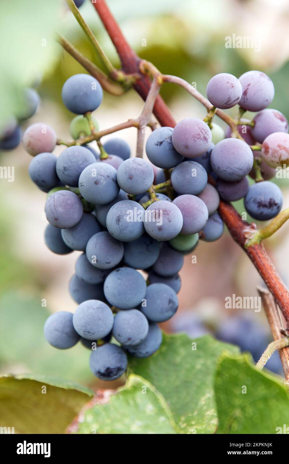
Input: Please verify whether the lens is less than 0.2 metres from the green unripe grape at (81, 127). Answer in JSON.
Output: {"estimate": false}
Input: Please verify whether the lens is less than 0.5 metres from the green leaf at (186, 378). Answer in JSON.
Output: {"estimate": true}
Input: Please verify whether the lens is less than 0.09 metres from the grape leaf at (126, 411). Answer in JSON.
Output: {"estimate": false}
Input: Please verify whether the lens is less than 0.5 metres from point (103, 369). Answer in JSON.
Output: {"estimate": true}
Input: Please verify whether the lens is less than 0.16 metres from the grape at (232, 159). Answer in JSON.
Output: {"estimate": false}
Input: Please verify whether the lens is less than 0.4 metres from point (233, 189). Answer in JSON.
Output: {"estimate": true}
